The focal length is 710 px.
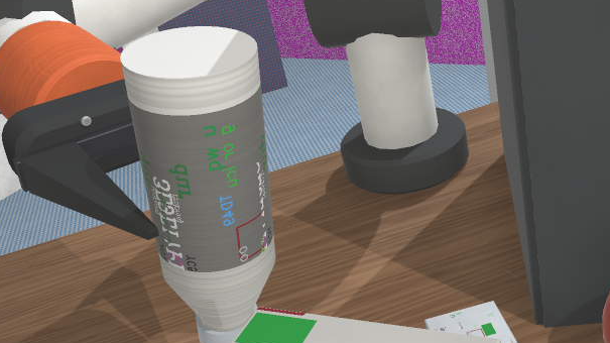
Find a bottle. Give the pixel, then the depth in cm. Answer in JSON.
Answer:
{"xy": [205, 169], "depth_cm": 27.9}

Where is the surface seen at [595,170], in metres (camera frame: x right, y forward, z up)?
(0.164, 0.390, 0.000)

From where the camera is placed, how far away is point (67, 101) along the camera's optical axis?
1.222ft

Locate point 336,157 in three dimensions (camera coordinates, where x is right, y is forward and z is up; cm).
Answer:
(3.3, 73.4, 1.4)

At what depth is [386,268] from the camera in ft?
1.79

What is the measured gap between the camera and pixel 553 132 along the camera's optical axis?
383 millimetres

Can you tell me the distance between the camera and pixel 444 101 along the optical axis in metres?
2.85

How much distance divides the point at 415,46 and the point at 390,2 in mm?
58

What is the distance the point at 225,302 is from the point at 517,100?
190mm

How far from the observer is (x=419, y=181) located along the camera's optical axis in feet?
2.06

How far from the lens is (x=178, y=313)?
1.838 feet

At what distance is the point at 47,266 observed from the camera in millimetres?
673

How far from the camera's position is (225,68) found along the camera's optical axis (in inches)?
10.40

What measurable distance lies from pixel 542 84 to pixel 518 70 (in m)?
0.01
